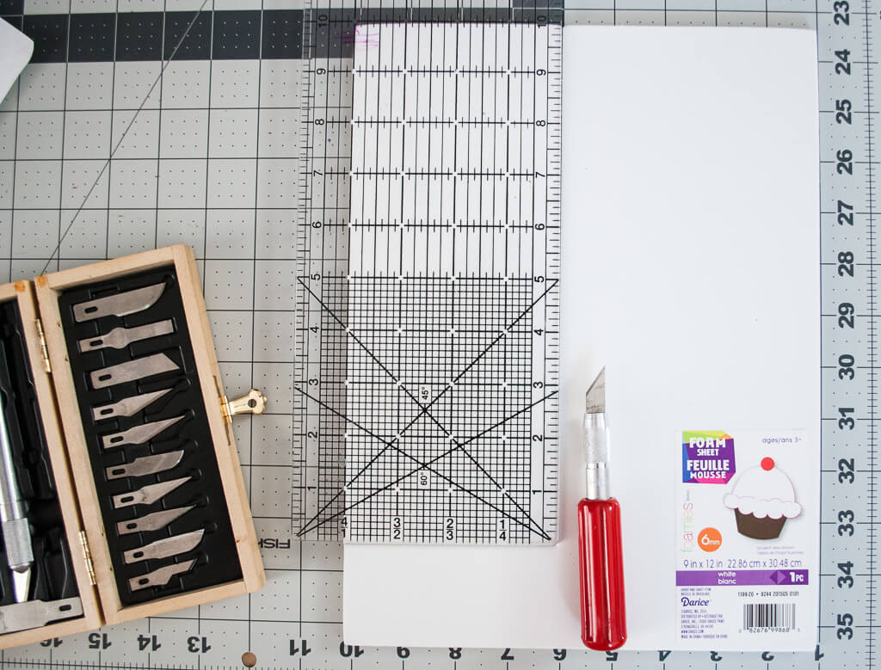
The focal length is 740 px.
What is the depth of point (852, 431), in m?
0.370
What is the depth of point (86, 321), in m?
0.356
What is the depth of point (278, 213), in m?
0.376
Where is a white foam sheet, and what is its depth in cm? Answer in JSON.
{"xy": [648, 317], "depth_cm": 36.1}
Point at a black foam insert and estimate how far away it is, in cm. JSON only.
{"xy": [169, 440], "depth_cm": 35.6}
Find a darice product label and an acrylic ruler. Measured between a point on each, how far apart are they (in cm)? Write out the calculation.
Darice product label: pixel (746, 541), depth ≈ 35.8 cm
Acrylic ruler: pixel (444, 291), depth ≈ 36.0 cm
Gap in the image plane ≈ 18.9 cm
Depth gap = 36.0 − 35.8 = 0.2 cm
Total distance = √(gap in the image plane² + depth gap²) = √(18.9² + 0.2²) = 18.9 cm
